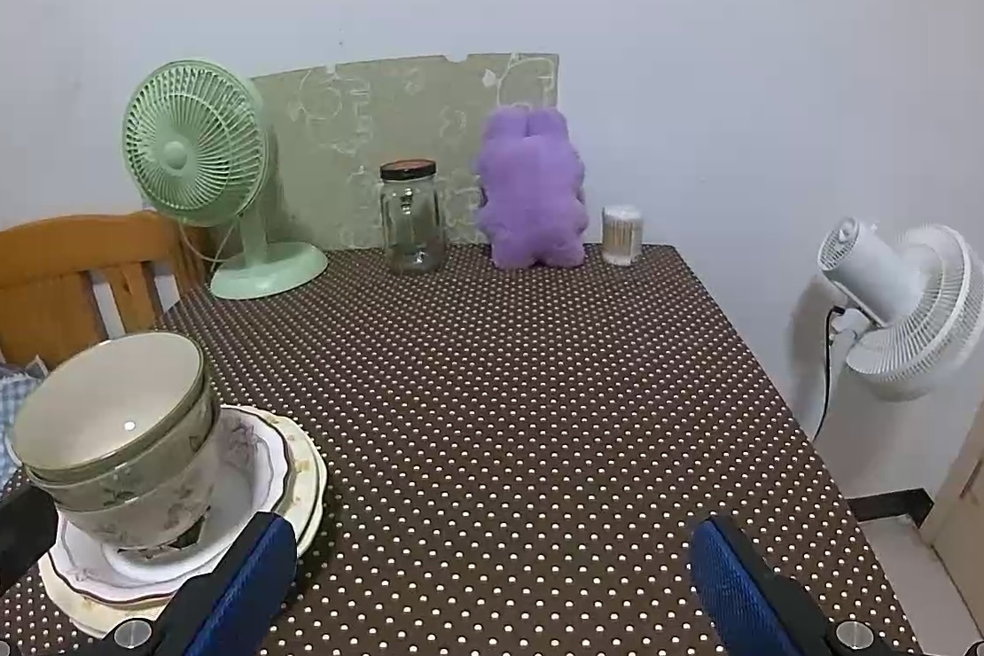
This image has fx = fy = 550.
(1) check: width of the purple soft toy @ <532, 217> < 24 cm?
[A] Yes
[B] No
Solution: [A]
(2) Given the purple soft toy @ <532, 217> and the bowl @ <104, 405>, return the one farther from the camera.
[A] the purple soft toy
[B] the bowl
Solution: [A]
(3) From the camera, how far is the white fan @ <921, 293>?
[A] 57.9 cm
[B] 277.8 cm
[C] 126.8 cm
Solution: [A]
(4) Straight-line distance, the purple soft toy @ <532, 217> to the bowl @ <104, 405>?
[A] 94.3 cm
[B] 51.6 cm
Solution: [B]
